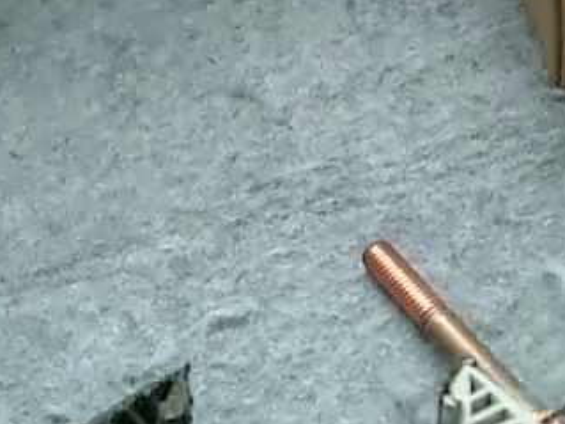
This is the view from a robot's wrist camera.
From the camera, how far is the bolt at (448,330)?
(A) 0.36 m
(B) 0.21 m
B
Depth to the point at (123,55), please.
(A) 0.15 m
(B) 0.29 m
B
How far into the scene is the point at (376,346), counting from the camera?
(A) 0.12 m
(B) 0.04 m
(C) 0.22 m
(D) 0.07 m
C
